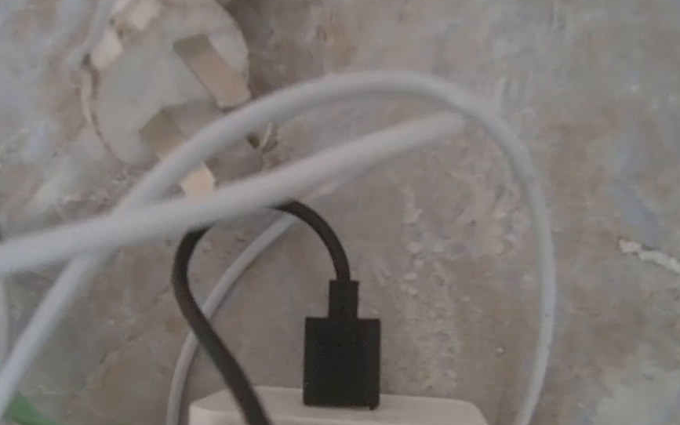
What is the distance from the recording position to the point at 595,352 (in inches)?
4.35

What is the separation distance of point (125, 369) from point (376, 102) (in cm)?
8.2

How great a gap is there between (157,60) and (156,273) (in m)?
0.05

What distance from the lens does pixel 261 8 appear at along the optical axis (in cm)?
12.8

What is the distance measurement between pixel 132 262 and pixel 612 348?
110 millimetres

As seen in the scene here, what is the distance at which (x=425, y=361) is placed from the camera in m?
0.12

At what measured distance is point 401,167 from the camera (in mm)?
120

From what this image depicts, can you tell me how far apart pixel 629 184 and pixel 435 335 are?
0.05 metres

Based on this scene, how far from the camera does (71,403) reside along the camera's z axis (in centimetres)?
12.4

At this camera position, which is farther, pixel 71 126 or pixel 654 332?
pixel 71 126

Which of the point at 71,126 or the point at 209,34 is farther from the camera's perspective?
the point at 71,126

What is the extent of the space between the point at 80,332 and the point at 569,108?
0.12m

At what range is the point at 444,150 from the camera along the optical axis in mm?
119

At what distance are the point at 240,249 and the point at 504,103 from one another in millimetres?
65

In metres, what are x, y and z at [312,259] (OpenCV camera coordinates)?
(-0.006, 0.011, 0.120)

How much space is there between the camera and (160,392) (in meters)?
0.12

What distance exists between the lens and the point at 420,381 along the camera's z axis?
11.4cm

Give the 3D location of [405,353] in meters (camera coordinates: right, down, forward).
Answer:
(0.015, 0.030, 0.115)

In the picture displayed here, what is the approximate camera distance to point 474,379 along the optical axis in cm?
11.3

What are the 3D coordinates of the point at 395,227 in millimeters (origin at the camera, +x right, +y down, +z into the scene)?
(12, 4, 119)
